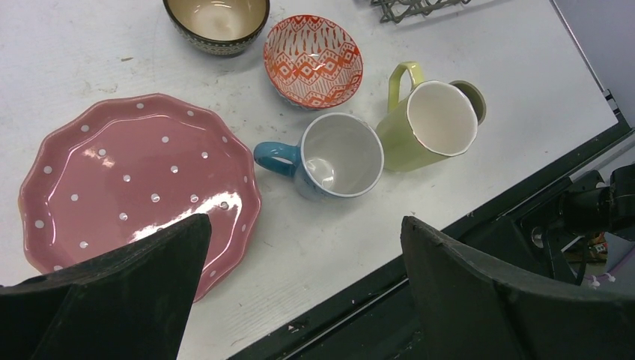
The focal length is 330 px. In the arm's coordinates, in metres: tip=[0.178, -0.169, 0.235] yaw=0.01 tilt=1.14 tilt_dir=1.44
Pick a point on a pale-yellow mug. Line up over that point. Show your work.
Pale-yellow mug: pixel (426, 129)
Where the gripper would land: (253, 244)
Offset right in the image ≈ 0.178 m
Offset up in the image ≈ 0.128 m
Image right, in the arm's axes = (cos(yaw), sin(yaw)) = (cos(0.01), sin(0.01)) = (1.000, 0.010)
Image up, in the arm's axes = (-sin(yaw), cos(yaw)) = (-0.010, 1.000)
Move = offset right * image right + offset up * image up = 0.178 * (1.000, 0.010) + 0.128 * (-0.010, 1.000) = (0.177, 0.130) m
Goal = tip + move = (0.178, -0.169) + (0.177, 0.130) = (0.355, -0.039) m
Distance to move = sqrt(0.177^2 + 0.130^2) = 0.220 m
Lined up before moving (within 0.02 m)? 0.220 >= 0.02, so no
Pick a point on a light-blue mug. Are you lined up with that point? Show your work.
Light-blue mug: pixel (334, 166)
Where the gripper would land: (253, 244)
Offset right in the image ≈ 0.089 m
Offset up in the image ≈ 0.093 m
Image right, in the arm's axes = (cos(yaw), sin(yaw)) = (cos(0.01), sin(0.01)) = (1.000, 0.010)
Image up, in the arm's axes = (-sin(yaw), cos(yaw)) = (-0.010, 1.000)
Move = offset right * image right + offset up * image up = 0.089 * (1.000, 0.010) + 0.093 * (-0.010, 1.000) = (0.088, 0.094) m
Goal = tip + move = (0.178, -0.169) + (0.088, 0.094) = (0.266, -0.075) m
Distance to move = sqrt(0.088^2 + 0.094^2) = 0.129 m
Lined up (within 0.02 m)? 0.129 >= 0.02, so no
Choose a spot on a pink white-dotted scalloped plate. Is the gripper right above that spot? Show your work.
Pink white-dotted scalloped plate: pixel (146, 164)
Where the gripper would land: (253, 244)
Offset right in the image ≈ -0.108 m
Offset up in the image ≈ 0.067 m
Image right, in the arm's axes = (cos(yaw), sin(yaw)) = (cos(0.01), sin(0.01)) = (1.000, 0.010)
Image up, in the arm's axes = (-sin(yaw), cos(yaw)) = (-0.010, 1.000)
Move = offset right * image right + offset up * image up = -0.108 * (1.000, 0.010) + 0.067 * (-0.010, 1.000) = (-0.109, 0.066) m
Goal = tip + move = (0.178, -0.169) + (-0.109, 0.066) = (0.069, -0.103) m
Distance to move = sqrt((-0.109)^2 + 0.066^2) = 0.127 m
Lined up (within 0.02 m)? 0.127 >= 0.02, so no
